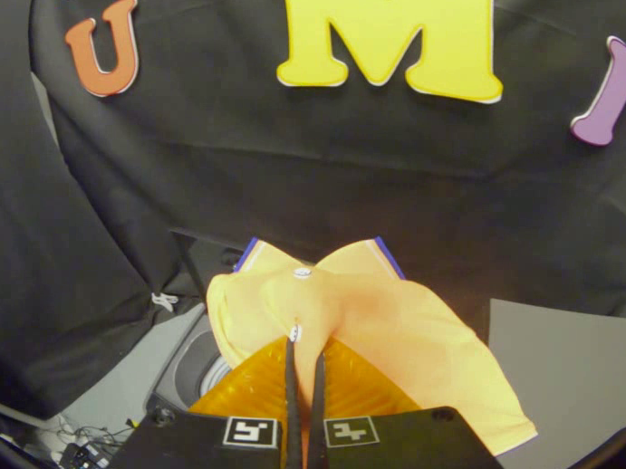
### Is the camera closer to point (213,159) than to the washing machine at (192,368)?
no

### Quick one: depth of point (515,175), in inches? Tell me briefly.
The estimated depth of point (515,175) from the camera is 17.8 in.

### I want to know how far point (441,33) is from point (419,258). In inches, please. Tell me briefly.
Between point (441,33) and point (419,258), the distance is 22.4 in.

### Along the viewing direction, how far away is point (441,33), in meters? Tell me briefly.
The range from the camera to point (441,33) is 0.293 m.

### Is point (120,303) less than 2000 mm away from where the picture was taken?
yes

